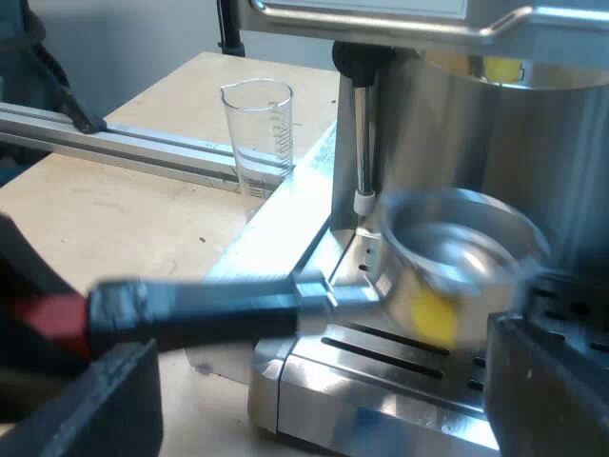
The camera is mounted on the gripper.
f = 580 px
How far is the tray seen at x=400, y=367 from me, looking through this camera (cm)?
30.3
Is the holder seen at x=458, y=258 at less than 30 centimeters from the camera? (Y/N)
Y.
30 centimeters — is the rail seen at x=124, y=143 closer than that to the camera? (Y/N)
N.
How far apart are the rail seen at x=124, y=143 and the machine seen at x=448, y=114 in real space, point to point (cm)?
34.5
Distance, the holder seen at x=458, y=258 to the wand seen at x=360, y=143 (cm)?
13.1
